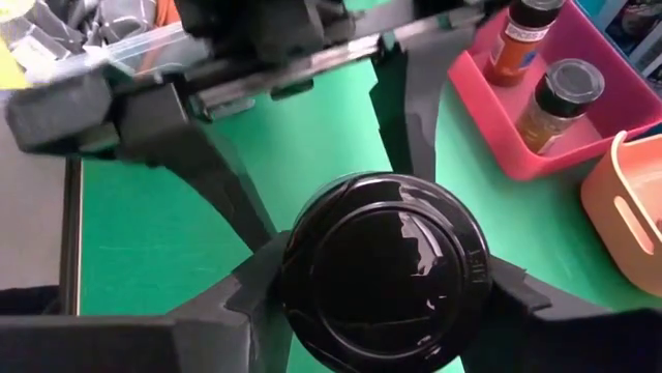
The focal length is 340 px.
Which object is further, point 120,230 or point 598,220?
point 120,230

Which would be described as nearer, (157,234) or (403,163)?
(403,163)

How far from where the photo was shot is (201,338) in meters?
0.044

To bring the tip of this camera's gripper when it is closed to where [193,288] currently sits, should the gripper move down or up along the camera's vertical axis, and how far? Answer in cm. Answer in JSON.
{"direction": "down", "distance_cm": 8.5}

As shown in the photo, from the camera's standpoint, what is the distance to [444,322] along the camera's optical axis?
74 millimetres

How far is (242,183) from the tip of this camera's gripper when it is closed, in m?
0.051

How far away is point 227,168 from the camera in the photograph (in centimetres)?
12.1

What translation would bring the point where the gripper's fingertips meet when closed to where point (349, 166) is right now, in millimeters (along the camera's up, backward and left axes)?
(44, -270, -5)

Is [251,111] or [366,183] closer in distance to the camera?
[366,183]

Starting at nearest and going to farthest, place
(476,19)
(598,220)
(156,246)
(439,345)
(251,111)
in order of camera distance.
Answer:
(439,345), (476,19), (598,220), (156,246), (251,111)

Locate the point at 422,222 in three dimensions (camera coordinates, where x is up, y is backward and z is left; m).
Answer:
(-0.007, -0.075, -0.019)

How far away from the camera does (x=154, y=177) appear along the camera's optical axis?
1.333ft

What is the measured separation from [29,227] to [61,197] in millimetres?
48

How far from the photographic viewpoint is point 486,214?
13.38 inches

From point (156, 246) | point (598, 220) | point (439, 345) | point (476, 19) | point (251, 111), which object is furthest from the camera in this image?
point (251, 111)

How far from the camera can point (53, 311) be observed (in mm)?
360

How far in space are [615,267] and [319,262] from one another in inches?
13.90

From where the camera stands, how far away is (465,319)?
7.4 cm

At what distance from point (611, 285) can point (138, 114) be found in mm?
384

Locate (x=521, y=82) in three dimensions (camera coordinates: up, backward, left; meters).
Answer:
(0.123, -0.390, -0.217)

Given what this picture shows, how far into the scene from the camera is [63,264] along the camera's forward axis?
37.9 centimetres

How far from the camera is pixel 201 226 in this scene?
1.228ft

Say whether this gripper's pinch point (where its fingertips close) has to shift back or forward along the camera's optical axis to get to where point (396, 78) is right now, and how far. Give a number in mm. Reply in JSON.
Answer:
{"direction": "forward", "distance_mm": 22}

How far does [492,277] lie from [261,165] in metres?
0.344

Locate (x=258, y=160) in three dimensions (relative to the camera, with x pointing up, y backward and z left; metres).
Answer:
(0.034, -0.397, 0.090)

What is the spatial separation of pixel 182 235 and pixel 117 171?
132mm

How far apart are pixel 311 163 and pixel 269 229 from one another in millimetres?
260
